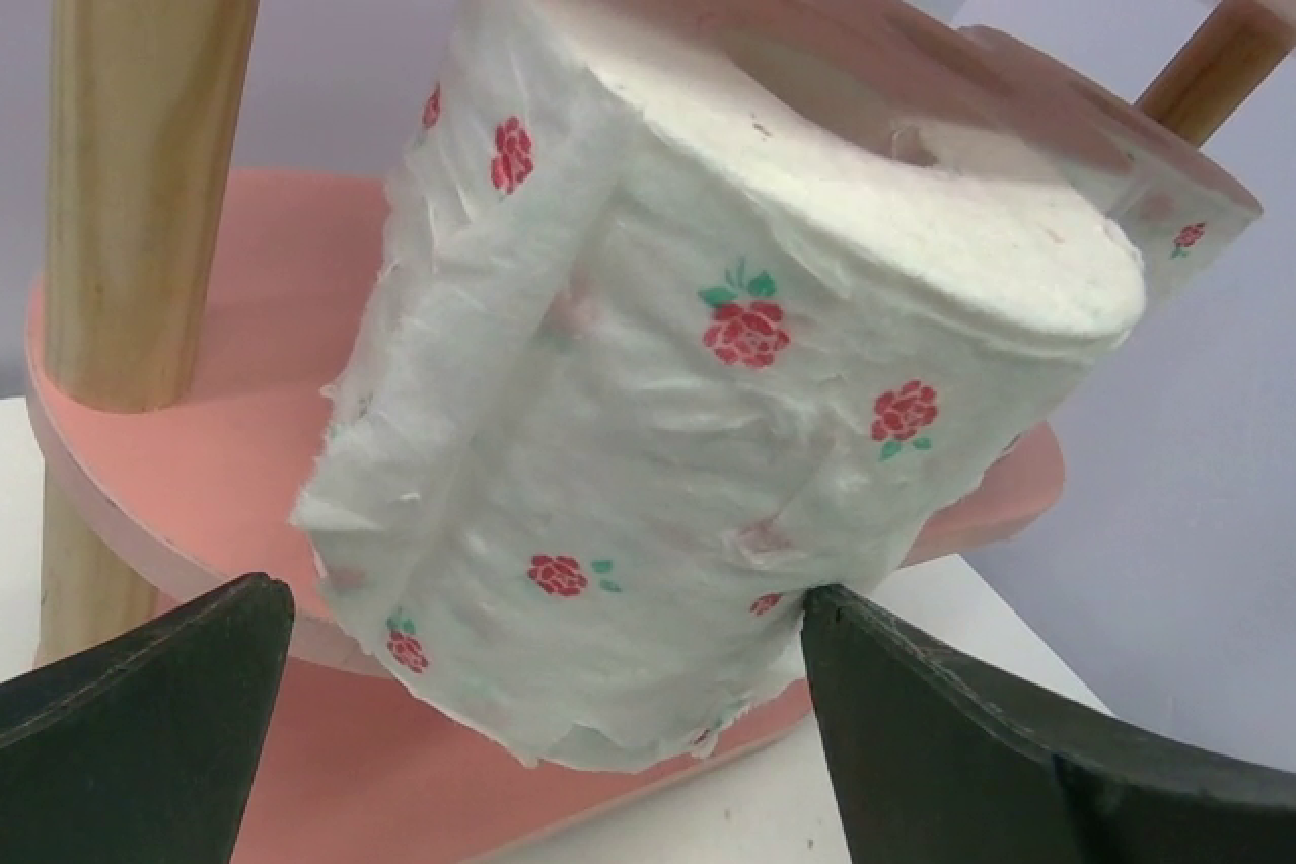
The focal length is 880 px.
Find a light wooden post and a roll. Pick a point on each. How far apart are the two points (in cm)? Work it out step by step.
Light wooden post: at (149, 55), depth ≈ 13.5 cm
Roll: at (751, 289), depth ≈ 9.7 cm
Gap across the image ≈ 9.7 cm
Depth gap = 13.5 − 9.7 = 3.8 cm
Distance = √(gap across the image² + depth gap²) = √(9.7² + 3.8²) = 10.4 cm
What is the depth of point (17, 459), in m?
0.39
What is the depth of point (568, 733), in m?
0.14
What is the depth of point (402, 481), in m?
0.12
